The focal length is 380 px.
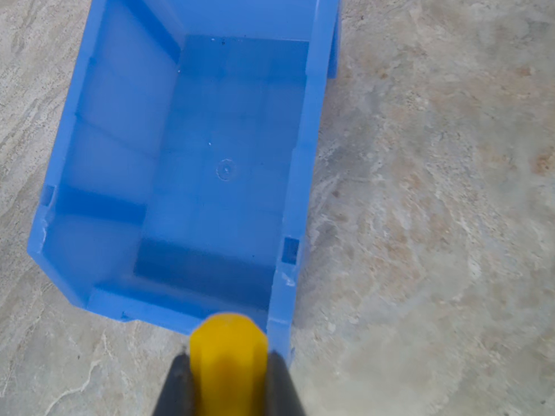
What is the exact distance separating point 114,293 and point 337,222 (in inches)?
6.45

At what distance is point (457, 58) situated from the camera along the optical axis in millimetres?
290

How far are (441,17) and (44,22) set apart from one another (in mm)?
378

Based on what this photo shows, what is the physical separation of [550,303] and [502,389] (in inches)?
2.31

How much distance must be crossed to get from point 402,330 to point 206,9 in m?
0.261

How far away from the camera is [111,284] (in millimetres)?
274

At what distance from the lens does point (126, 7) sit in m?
0.233

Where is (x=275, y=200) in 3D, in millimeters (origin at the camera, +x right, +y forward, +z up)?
(-4, 298, 7)

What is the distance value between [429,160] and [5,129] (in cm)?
39.3

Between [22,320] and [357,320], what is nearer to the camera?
[357,320]

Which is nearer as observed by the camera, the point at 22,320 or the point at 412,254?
the point at 412,254

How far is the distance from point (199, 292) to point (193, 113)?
5.41 inches

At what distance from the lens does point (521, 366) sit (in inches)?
10.67

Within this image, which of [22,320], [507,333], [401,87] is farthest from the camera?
[22,320]

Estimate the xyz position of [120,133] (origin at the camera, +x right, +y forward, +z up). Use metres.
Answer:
(-0.113, 0.253, 0.050)

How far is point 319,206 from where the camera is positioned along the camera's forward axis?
29.5 centimetres

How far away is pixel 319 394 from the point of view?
0.935 ft

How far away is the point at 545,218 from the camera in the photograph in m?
0.275

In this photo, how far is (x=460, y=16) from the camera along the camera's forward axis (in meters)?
0.292

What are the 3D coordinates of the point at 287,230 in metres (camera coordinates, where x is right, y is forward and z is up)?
(0.003, 0.185, -0.009)

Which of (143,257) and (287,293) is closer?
(287,293)

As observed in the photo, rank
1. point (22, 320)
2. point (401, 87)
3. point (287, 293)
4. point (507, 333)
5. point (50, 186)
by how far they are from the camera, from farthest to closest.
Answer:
point (22, 320)
point (401, 87)
point (507, 333)
point (50, 186)
point (287, 293)

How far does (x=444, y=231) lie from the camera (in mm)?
282
